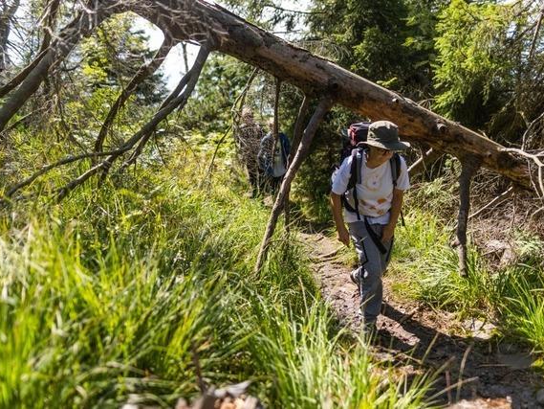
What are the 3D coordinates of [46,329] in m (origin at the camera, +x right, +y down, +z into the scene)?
(-0.94, 0.52, 1.97)

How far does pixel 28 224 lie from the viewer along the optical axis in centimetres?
260

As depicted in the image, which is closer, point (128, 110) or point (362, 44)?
point (128, 110)

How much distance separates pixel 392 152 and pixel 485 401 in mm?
2072

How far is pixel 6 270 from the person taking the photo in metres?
2.21

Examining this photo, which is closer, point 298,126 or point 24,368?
point 24,368

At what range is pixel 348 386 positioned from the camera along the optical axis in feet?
8.40

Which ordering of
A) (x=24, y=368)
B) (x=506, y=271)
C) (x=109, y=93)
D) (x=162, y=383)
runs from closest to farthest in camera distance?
1. (x=24, y=368)
2. (x=162, y=383)
3. (x=506, y=271)
4. (x=109, y=93)

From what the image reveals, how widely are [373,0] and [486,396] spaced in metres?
7.19

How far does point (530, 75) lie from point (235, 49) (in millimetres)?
3767

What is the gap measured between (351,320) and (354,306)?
0.92 metres

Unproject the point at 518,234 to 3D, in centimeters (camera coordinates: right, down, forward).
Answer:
(283, 34, 540)

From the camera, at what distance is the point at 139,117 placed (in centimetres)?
515

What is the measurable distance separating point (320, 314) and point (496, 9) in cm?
451

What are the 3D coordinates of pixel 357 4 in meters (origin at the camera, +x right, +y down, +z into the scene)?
(1.56, -3.65, 8.62)

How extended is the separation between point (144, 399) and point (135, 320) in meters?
0.39

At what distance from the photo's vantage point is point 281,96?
29.1 ft

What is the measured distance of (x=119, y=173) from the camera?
4.27 metres

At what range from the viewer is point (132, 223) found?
4020 millimetres

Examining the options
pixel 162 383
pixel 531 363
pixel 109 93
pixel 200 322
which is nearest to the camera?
pixel 162 383

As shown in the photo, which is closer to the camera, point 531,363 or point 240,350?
point 240,350

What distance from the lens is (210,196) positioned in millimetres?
6729

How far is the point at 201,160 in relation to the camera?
26.2 feet
